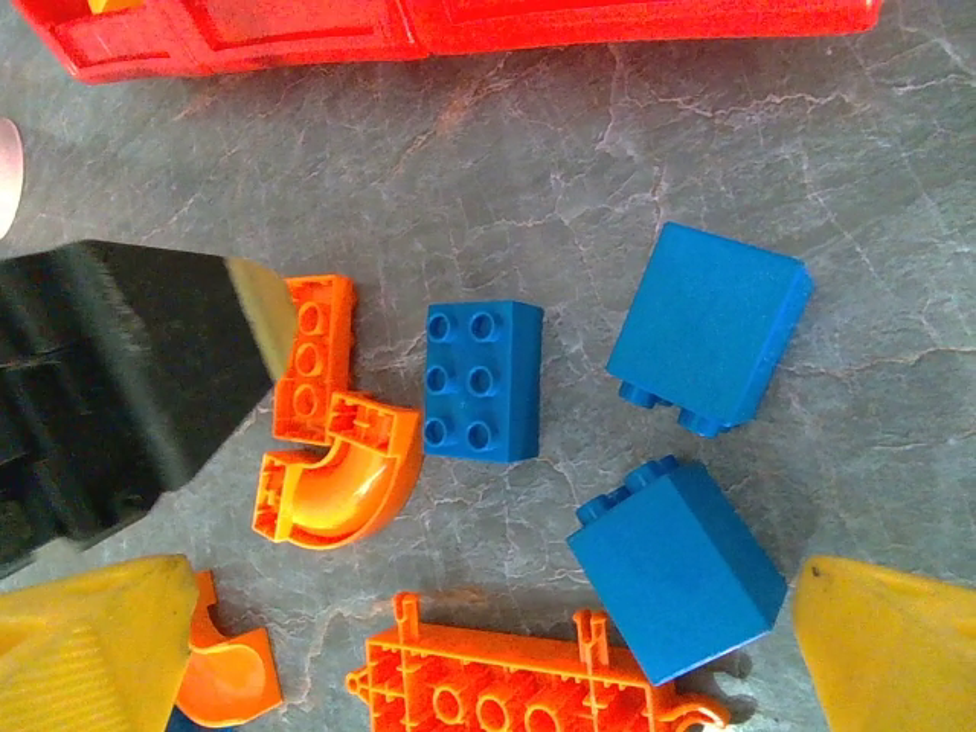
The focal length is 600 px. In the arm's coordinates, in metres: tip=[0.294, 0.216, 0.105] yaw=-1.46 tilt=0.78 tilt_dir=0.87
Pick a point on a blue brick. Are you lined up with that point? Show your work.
Blue brick: at (679, 568)
Going straight down, the gripper lands at: (630, 526)
Offset right in the picture ~ 0.011 m
Offset up in the picture ~ -0.008 m
Picture right, in the arm's axes = (cos(yaw), sin(yaw)) = (cos(-1.46), sin(-1.46)) = (0.111, -0.994)
Picture up, in the arm's axes = (-sin(yaw), cos(yaw)) = (0.994, 0.111)
Move = offset right * picture right + offset up * picture up = 0.011 * (0.111, -0.994) + (-0.008) * (0.994, 0.111) = (-0.007, -0.012) m
Goal = tip + move = (0.294, 0.216) + (-0.007, -0.012) = (0.287, 0.204) m
Distance to move = sqrt((-0.007)**2 + (-0.012)**2) = 0.014 m
Lined up (within 0.02 m)? 0.014 < 0.02, so yes
